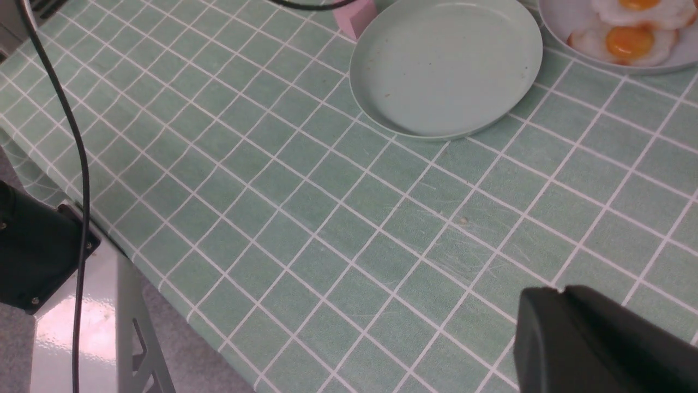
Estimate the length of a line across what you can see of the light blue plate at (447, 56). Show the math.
Real size ≈ 18.8 cm
Edges: (350, 70), (538, 70)
Apparent size = 538 - 350 = 188 px
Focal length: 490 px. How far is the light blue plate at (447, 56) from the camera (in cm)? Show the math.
Distance = focal length · real size / apparent size = 490 · 18.8 / 188 = 49.0 cm
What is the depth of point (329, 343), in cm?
41.9
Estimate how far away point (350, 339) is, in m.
0.415
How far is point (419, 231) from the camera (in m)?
0.439
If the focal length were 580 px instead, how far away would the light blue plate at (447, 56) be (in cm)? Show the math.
Distance = focal length · real size / apparent size = 580 · 18.8 / 188 = 58.0 cm
